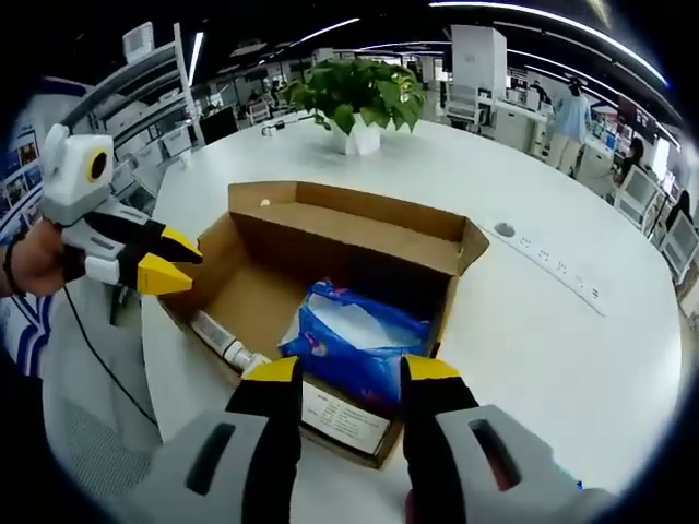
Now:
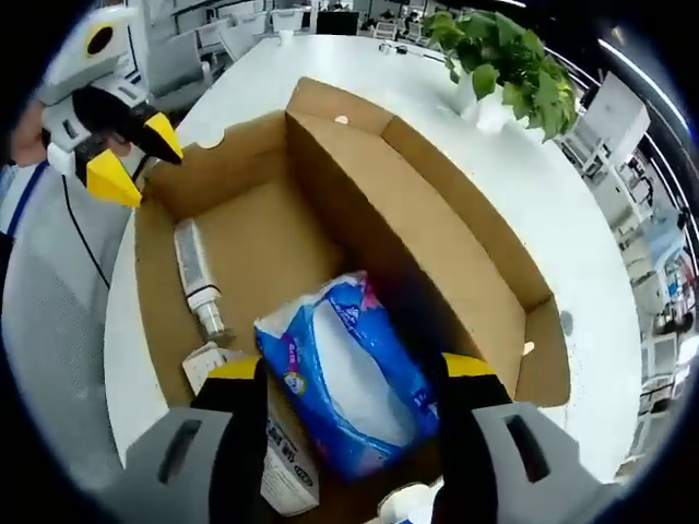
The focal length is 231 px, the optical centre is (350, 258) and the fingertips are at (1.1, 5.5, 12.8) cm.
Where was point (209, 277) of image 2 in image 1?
[232, 335]
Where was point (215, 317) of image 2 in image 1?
[249, 356]
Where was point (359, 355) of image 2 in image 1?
[350, 315]
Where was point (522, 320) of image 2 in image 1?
[455, 246]
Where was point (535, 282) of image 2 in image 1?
[451, 220]
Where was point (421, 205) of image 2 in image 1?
[342, 224]
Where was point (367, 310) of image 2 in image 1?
[341, 291]
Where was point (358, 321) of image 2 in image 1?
[339, 296]
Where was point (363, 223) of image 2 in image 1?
[311, 254]
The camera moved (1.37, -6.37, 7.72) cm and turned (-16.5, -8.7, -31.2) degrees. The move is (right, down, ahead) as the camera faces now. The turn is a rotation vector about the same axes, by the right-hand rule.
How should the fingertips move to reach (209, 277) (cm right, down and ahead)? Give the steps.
Match in image 1: (232, 335)
Lens distortion: noticeable, but triangulation still works here
With the camera's turn undone = (232, 335) rotated by (16.5, 8.7, 31.2) degrees = (270, 210)
Parallax in y = 210 − 277 = -67 px
Pixels from centre = 210 − 258 = -48 px
Depth = (focal length × move down − pixels from centre × move ahead) / parallax = (231 × (-6.37) − (-48) × 7.72) / (-67) = (-1471.47 − (-370.56)) / (-67) = -1100.91 / (-67) = 16.4 cm
Right of the camera ≈ -11.6 cm
Down from the camera ≈ 1.6 cm
Offset = (right, down, depth) − fingertips = (-11.6, 1.6, 16.4) − (1.1, 5.5, 12.8) = (-12.7, -3.9, 3.6) cm
Would closing now pinch that exact spot? no
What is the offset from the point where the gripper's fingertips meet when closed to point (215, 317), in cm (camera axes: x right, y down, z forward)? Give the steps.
Match in image 1: (249, 356)
Lens distortion: noticeable, but triangulation still works here
With the camera's turn undone = (249, 356) rotated by (16.5, 8.7, 31.2) degrees = (275, 234)
Parallax in y = 234 − 317 = -83 px
Pixels from centre = 234 − 258 = -24 px
Depth = (focal length × move down − pixels from centre × move ahead) / parallax = (231 × (-6.37) − (-24) × 7.72) / (-83) = (-1471.47 − (-185.28)) / (-83) = -1286.19 / (-83) = 15.5 cm
Right of the camera ≈ -10.6 cm
Down from the camera ≈ 4.6 cm
Offset = (right, down, depth) − fingertips = (-10.6, 4.6, 15.5) − (1.1, 5.5, 12.8) = (-11.7, -0.9, 2.7) cm
Would closing now pinch that exact spot? no
